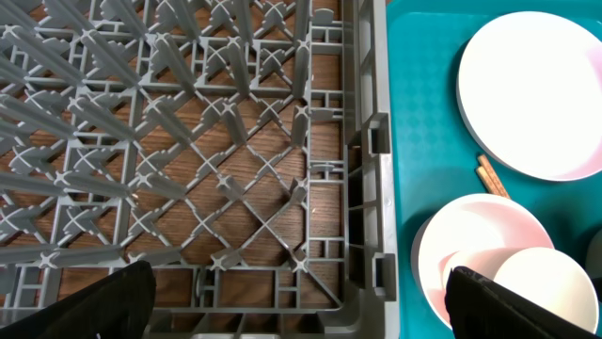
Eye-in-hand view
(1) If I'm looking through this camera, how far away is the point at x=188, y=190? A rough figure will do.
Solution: About 28 cm.
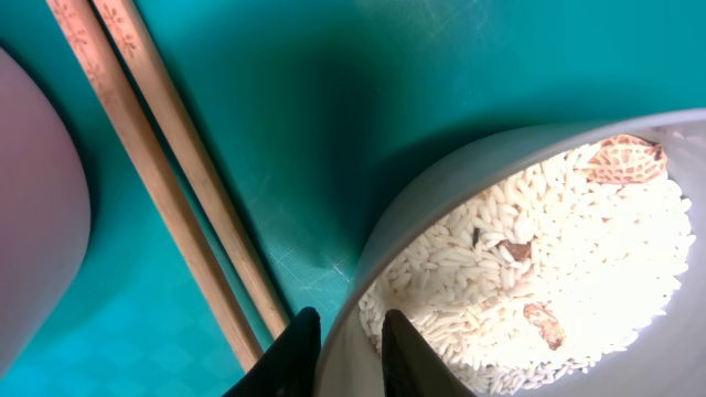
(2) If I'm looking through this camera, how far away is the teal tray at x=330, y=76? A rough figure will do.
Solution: About 9 cm.
